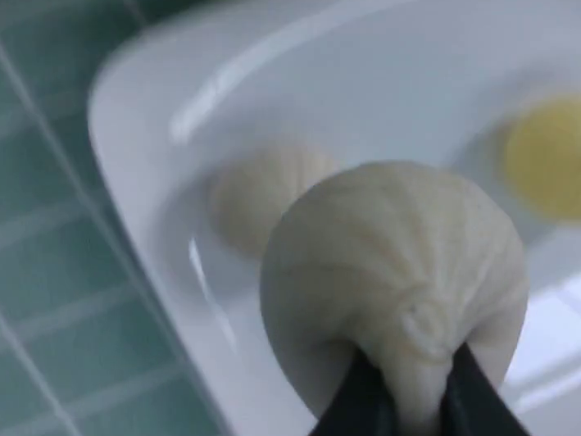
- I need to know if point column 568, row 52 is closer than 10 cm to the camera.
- No.
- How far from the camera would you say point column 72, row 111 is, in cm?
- 27.2 cm.
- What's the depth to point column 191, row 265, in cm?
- 28.0 cm.
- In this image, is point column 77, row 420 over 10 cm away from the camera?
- Yes.
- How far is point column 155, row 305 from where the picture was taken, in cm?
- 28.5 cm.
